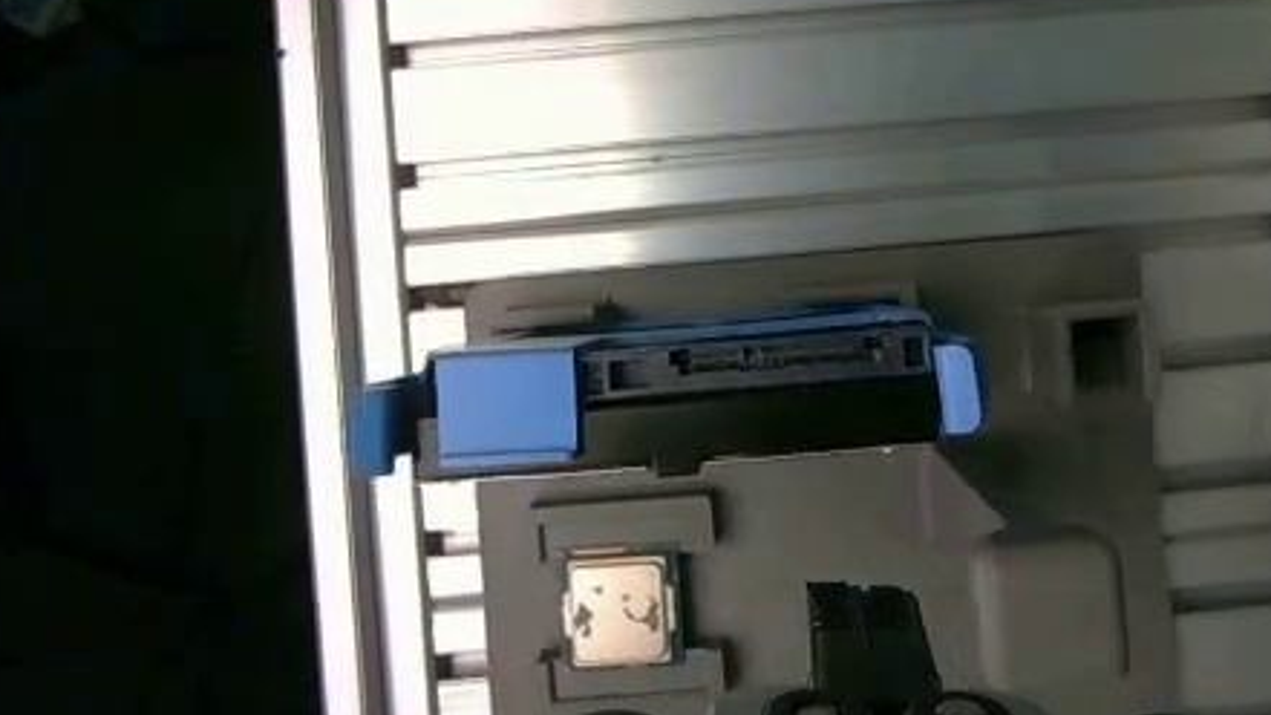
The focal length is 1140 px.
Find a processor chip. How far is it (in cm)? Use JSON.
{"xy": [621, 592], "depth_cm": 34.8}
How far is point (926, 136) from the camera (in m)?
0.376
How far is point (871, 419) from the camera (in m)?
0.216
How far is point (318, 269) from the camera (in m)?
0.370
